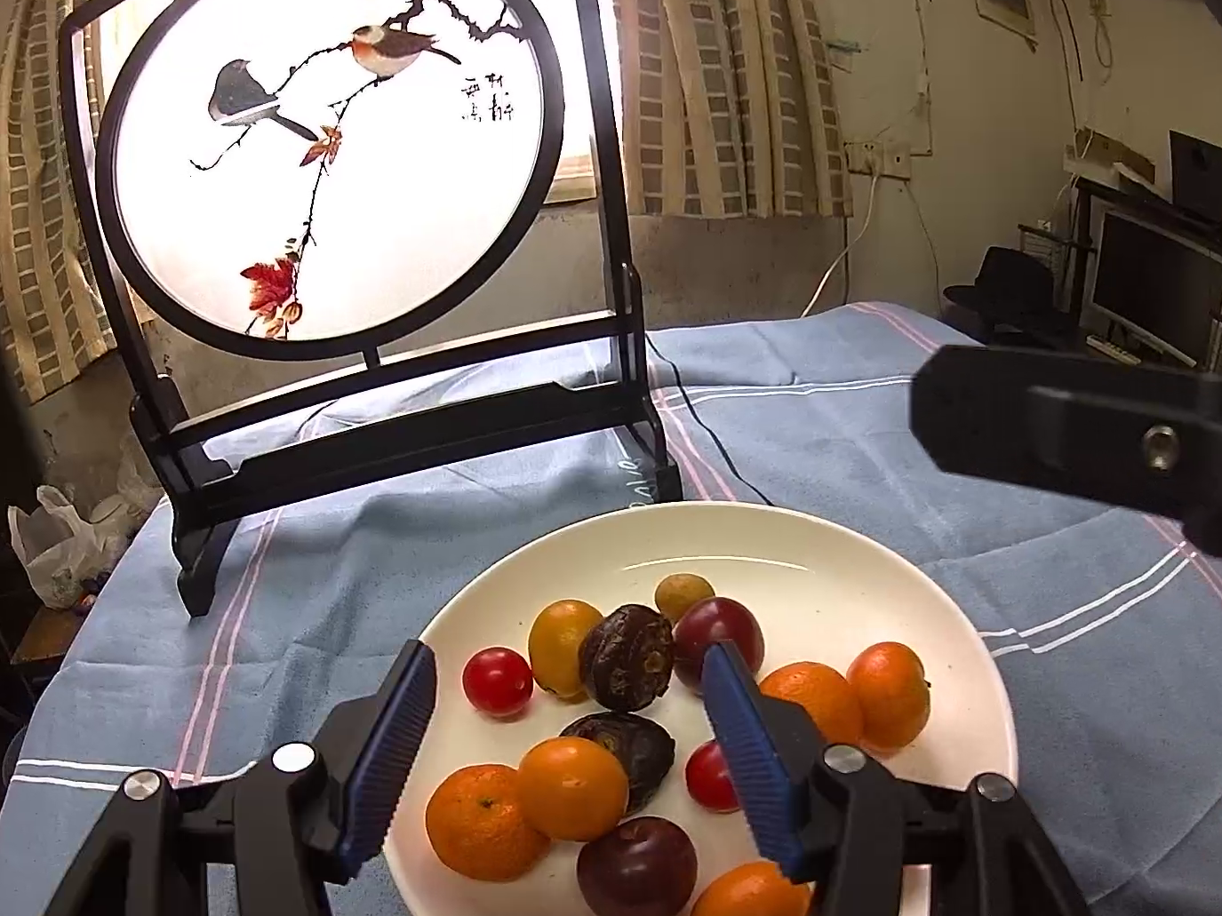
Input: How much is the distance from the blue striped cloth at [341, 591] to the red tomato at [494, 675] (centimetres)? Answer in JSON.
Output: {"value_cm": 13.7}
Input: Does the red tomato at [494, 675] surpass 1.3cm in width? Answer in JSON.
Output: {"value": true}
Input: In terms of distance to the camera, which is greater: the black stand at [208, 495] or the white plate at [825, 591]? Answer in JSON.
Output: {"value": "black stand"}
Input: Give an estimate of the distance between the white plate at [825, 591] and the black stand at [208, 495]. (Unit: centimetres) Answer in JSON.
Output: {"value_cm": 41.3}
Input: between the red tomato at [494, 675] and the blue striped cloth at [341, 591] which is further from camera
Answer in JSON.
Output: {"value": "blue striped cloth"}
